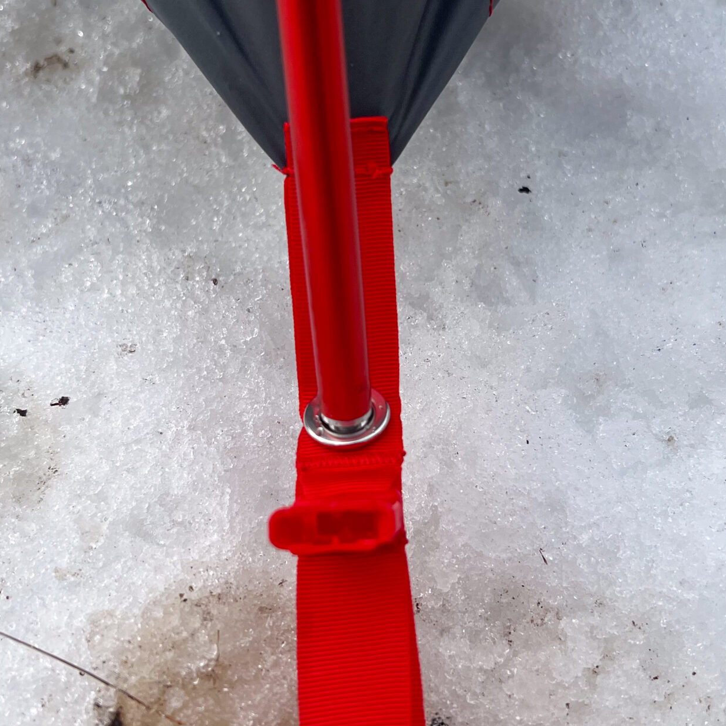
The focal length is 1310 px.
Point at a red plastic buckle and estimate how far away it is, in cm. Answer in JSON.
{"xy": [335, 526], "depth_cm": 24.6}
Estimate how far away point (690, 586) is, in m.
0.292
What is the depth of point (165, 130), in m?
0.334
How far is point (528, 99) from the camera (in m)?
0.335
